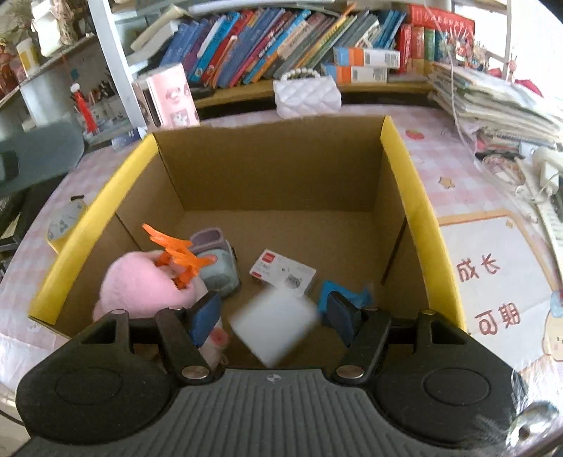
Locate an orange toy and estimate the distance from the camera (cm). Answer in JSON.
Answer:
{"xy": [176, 253], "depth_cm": 12.8}

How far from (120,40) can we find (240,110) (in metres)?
0.34

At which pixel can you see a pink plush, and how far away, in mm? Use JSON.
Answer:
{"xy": [140, 284], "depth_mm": 119}

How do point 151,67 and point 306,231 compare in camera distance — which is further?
point 151,67

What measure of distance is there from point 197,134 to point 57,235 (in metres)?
0.26

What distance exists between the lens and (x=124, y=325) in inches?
2.84

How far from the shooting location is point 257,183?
276 millimetres

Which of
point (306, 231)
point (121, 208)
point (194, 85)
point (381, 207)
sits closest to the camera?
point (121, 208)

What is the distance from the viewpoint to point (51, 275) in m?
0.13

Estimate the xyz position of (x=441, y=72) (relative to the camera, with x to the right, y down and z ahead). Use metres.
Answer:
(0.349, -0.330, 0.380)

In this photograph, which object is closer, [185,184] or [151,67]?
[185,184]

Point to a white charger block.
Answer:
(276, 325)

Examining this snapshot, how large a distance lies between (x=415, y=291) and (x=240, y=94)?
0.54 metres

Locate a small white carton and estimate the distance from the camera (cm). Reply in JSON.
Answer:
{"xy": [283, 270], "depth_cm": 23.2}

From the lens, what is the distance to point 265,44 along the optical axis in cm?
47.5

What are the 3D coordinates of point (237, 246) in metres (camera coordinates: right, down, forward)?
(-0.036, 0.014, 0.279)

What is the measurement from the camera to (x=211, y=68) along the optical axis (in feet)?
1.68

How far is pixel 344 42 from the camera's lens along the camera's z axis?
18.11 inches

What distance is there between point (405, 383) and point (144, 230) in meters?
0.25

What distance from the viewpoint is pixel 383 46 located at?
45.7cm

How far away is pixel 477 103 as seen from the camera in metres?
0.30
